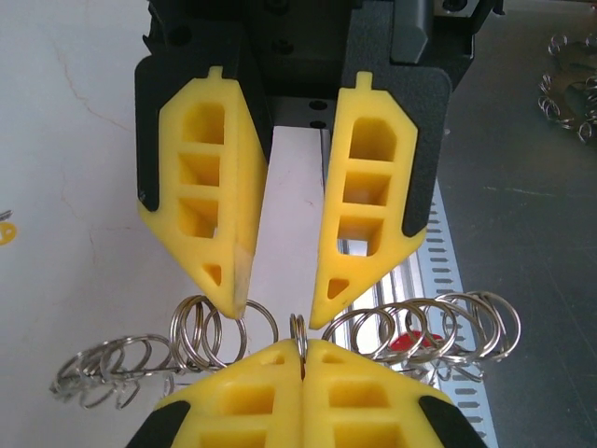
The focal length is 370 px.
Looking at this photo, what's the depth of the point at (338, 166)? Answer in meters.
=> 0.087 meters
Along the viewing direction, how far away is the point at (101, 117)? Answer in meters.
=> 0.416 meters
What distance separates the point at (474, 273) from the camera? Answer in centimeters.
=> 36.3 centimeters
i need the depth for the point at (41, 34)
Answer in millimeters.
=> 472 millimeters
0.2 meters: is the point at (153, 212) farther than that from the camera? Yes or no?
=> no
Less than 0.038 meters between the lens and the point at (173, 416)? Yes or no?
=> no
